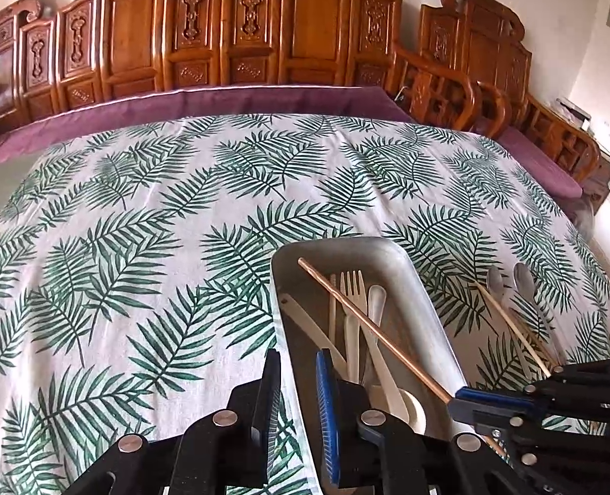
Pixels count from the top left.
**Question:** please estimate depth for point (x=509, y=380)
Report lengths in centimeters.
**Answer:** 24.4 centimeters from the camera.

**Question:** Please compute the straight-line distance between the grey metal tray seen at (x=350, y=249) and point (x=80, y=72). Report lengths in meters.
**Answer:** About 1.325 meters.

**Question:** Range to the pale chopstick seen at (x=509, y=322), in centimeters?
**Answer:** Estimated at 28.8 centimeters.

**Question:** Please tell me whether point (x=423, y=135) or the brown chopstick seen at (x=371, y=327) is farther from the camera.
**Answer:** It's point (x=423, y=135).

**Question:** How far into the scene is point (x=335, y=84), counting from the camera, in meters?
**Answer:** It's roughly 1.138 meters from the lens.

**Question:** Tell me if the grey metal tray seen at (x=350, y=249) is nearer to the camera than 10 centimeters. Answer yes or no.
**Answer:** No.

